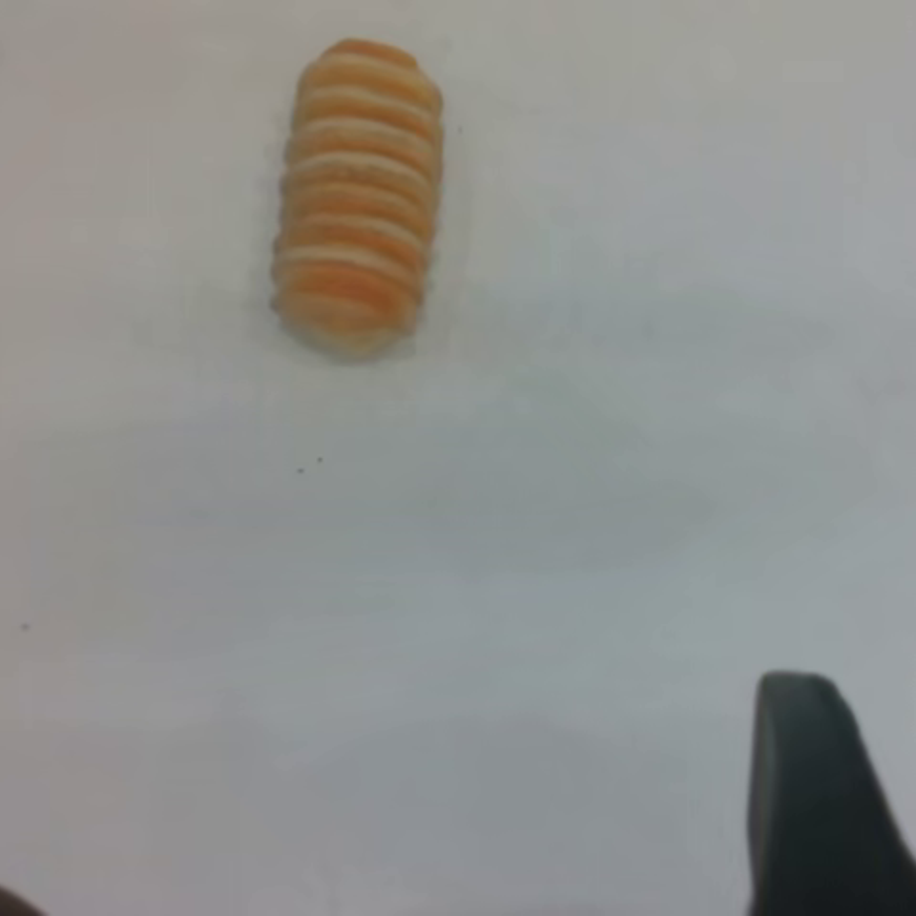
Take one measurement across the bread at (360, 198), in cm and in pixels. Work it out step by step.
Physical size ≈ 6.4 cm
Edge pixels: (281, 190), (437, 207)
Size in pixels = sqrt((437 - 281)^2 + (207 - 190)^2) = 157 px
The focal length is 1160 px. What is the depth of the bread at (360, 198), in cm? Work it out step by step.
Distance from the camera = focal length * physical size / size in pixels = 1160 * 6.4 / 157 = 47.3 cm
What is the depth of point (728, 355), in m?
0.497
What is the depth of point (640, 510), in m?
0.462
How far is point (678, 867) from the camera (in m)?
0.404
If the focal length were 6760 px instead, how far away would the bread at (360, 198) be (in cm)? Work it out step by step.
Distance from the camera = focal length * physical size / size in pixels = 6760 * 6.4 / 157 = 275.6 cm
